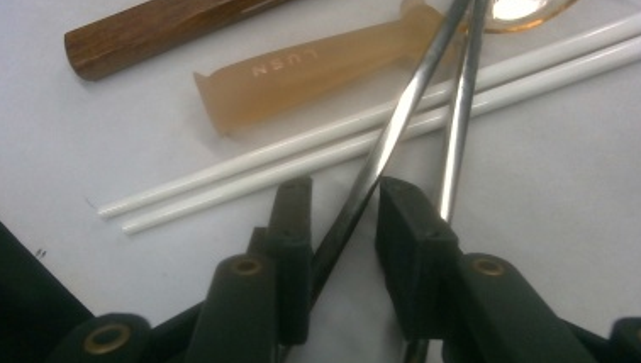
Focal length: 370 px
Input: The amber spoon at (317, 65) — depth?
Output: 108mm.
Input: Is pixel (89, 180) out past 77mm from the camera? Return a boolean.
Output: True
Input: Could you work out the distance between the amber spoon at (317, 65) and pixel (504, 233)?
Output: 75mm.
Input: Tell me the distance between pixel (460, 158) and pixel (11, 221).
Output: 142mm.
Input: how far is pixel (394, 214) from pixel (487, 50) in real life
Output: 79mm.
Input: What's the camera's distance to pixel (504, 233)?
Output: 111mm.
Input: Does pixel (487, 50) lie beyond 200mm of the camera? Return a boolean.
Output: False
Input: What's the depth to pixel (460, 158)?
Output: 116mm.
